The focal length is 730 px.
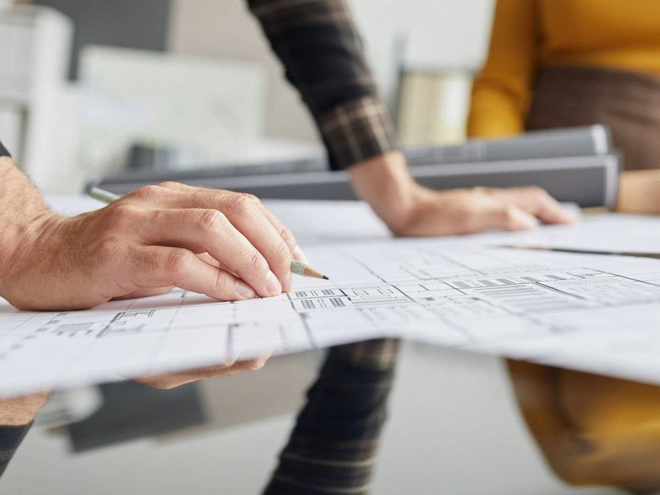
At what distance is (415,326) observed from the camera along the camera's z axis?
300 millimetres

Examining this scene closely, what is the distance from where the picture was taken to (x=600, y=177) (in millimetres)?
830

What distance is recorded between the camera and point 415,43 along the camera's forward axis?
3875 millimetres

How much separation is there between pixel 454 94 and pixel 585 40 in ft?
6.44

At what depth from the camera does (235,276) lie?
400mm

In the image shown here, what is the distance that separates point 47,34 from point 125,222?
297 cm

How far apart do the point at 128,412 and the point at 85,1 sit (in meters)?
3.64

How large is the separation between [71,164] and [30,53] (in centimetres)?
61

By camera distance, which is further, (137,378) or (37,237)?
(37,237)

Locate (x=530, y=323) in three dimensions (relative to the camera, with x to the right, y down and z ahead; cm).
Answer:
(8, 3, 30)

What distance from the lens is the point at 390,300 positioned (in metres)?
0.37

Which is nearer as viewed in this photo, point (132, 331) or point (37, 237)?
point (132, 331)

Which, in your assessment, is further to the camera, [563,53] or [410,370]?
[563,53]

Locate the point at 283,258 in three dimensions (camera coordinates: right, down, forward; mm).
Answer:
(-25, 6, 398)

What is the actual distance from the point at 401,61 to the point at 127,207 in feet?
11.3

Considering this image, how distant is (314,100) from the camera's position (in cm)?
75

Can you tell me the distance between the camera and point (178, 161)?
10.2 feet

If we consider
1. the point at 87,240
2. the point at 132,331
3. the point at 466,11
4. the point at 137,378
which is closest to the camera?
the point at 137,378

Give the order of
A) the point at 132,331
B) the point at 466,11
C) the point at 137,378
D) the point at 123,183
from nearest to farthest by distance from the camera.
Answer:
the point at 137,378 → the point at 132,331 → the point at 123,183 → the point at 466,11

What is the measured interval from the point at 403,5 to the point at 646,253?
3601 mm

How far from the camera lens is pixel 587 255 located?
51cm

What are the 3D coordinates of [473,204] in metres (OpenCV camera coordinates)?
(0.14, -0.04, 0.72)

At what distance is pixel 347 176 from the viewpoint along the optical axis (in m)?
0.85
